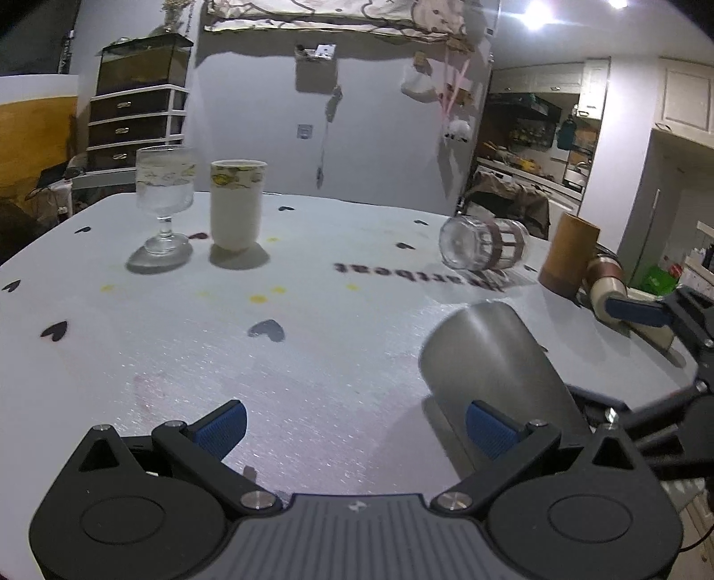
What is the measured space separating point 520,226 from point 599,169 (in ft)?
5.860

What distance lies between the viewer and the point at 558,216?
1.888 m

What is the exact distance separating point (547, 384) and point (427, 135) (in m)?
1.227

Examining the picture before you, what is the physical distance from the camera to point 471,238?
0.383 metres

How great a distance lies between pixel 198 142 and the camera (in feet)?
3.297

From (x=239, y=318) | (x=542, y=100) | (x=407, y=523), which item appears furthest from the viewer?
(x=542, y=100)

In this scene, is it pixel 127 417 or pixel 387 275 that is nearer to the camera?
pixel 127 417

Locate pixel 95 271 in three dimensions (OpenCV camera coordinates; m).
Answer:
(-0.280, -0.058, 0.275)

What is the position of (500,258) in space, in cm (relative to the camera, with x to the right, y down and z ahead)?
(19.1, -9.0, 40.6)

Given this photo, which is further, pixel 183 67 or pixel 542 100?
pixel 542 100

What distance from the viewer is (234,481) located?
6.7 cm

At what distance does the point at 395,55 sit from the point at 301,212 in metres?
0.901

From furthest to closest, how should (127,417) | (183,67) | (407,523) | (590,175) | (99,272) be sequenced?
(590,175) > (183,67) > (99,272) > (127,417) > (407,523)

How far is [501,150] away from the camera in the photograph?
9.017 ft

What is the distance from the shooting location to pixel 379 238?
0.473 metres

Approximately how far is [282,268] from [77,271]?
24.1 cm

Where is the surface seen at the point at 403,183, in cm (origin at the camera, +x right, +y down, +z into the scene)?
(18.3, -55.0, 119.9)

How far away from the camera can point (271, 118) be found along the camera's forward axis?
100.1cm

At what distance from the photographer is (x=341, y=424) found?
186 mm

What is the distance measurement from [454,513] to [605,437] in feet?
0.178

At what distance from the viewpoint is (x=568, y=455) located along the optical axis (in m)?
0.076

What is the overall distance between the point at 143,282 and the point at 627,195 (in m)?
2.071

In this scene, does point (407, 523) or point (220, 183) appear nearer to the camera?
point (407, 523)
